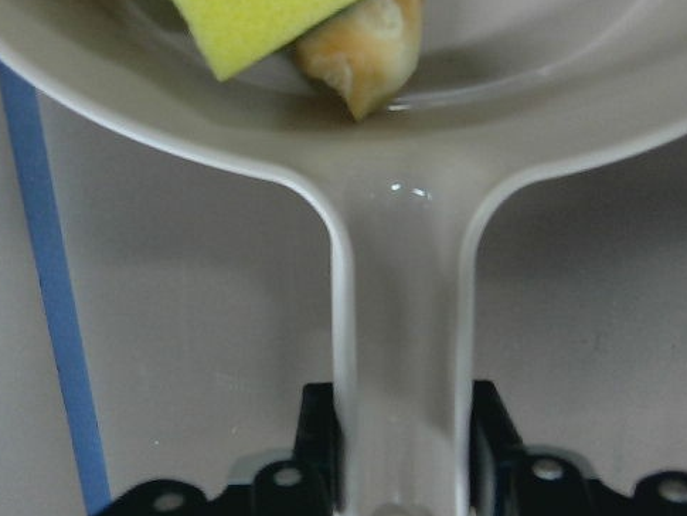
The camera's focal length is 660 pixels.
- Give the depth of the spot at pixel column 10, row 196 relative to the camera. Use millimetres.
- Estimated at 202 mm.
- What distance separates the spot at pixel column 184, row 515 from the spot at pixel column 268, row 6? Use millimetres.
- Around 97 mm.
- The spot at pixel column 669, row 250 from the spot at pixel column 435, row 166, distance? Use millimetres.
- That's roughly 109 mm.
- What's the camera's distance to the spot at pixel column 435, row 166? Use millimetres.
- About 148 mm.
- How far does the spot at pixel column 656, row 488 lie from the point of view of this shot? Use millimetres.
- Depth: 105 mm.
